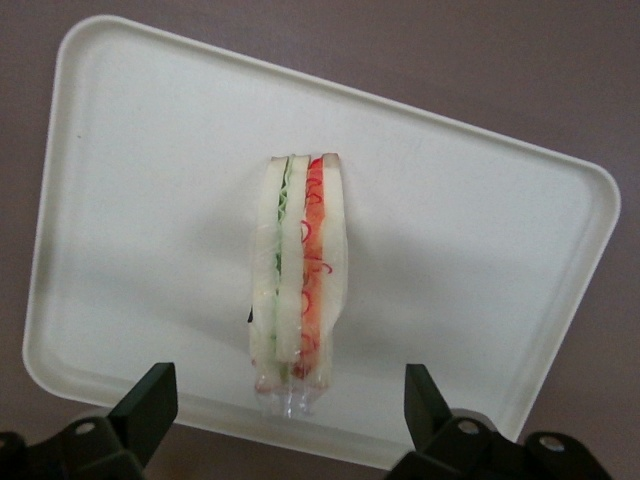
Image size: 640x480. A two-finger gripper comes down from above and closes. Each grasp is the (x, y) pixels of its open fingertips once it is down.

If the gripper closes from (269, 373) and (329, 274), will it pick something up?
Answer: No

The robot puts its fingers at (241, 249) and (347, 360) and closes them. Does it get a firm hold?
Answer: No

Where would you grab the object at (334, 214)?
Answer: [[218, 293], [373, 320]]

